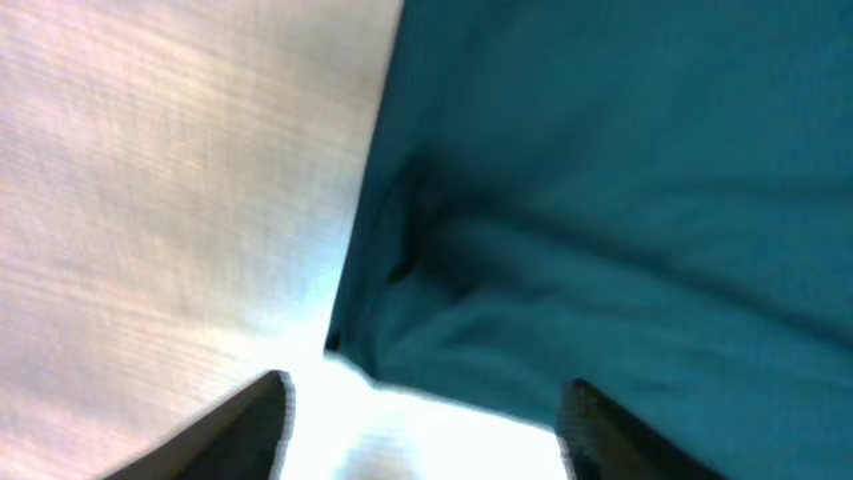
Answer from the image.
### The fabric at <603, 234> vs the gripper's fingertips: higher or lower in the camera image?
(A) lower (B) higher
B

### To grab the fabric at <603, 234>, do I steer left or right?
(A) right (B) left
A

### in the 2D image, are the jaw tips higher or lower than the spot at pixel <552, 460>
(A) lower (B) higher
B

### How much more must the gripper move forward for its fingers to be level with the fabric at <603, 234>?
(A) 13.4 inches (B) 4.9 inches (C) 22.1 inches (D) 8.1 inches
B

